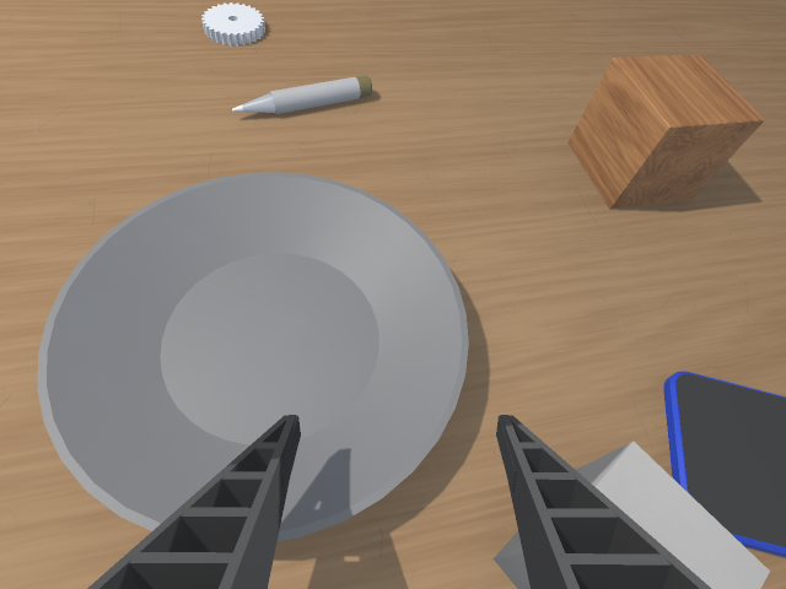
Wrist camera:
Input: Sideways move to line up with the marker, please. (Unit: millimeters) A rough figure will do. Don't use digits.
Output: Fifty-seven millimetres left
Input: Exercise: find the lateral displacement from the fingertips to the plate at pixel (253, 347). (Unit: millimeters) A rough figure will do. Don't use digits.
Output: Sixty-five millimetres left
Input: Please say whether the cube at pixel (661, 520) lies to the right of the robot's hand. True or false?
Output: True
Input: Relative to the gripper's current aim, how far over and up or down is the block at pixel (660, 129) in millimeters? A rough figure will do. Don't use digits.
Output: One hundred thirty-seven millimetres right; seventy-nine millimetres up
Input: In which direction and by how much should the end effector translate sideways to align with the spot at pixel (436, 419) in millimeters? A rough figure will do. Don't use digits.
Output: Fifteen millimetres right
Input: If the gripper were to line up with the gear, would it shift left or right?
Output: Left
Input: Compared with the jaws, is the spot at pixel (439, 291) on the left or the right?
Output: Right
